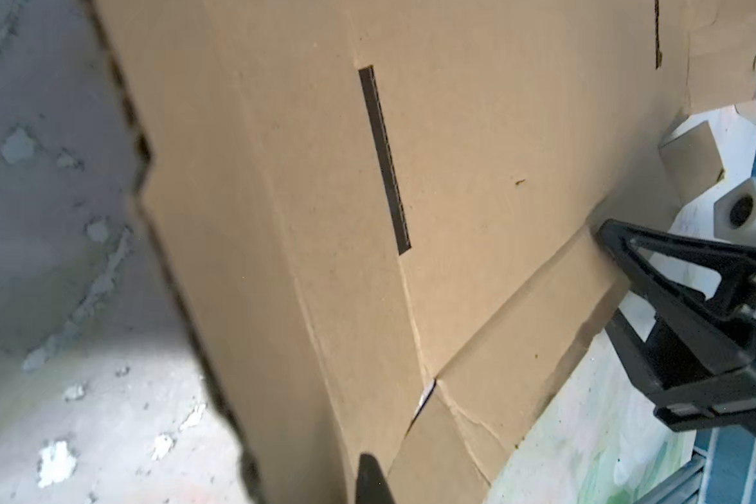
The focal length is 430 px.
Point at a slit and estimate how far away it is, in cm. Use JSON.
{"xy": [364, 72], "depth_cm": 15.0}
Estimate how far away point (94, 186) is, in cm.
11.5
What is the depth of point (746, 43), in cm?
33.7
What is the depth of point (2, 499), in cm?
11.3
